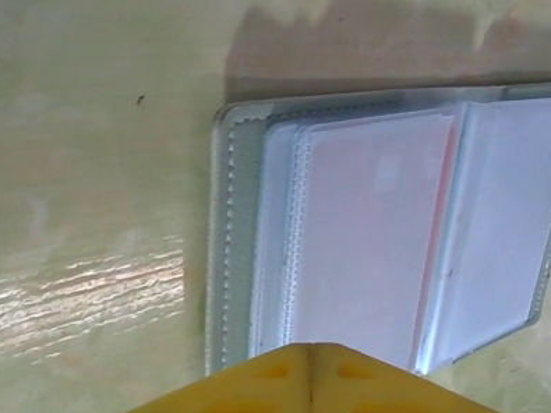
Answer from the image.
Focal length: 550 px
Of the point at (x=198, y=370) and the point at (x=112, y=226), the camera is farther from the point at (x=198, y=370).
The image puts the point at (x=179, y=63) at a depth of 0.11 metres.
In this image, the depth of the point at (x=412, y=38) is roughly 0.14 metres.
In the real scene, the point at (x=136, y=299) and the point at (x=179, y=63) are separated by 0.05 metres, point to point.
